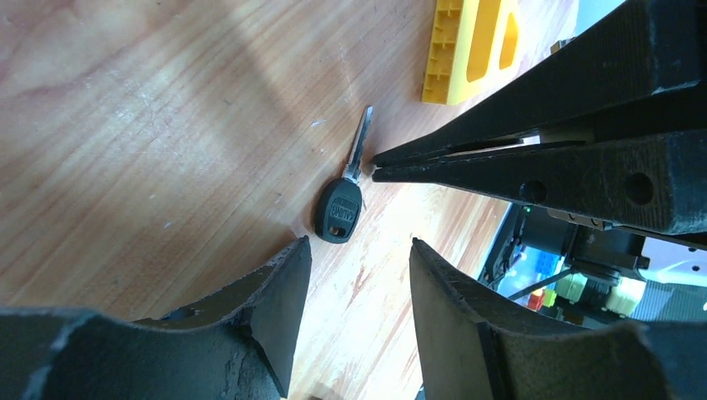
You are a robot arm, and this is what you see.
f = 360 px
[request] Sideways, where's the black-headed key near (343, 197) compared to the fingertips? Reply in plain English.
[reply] 0.6 centimetres to the left to line up with the black-headed key near (343, 197).
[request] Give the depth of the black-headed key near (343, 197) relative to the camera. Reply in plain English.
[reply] I'd say 15.7 centimetres.
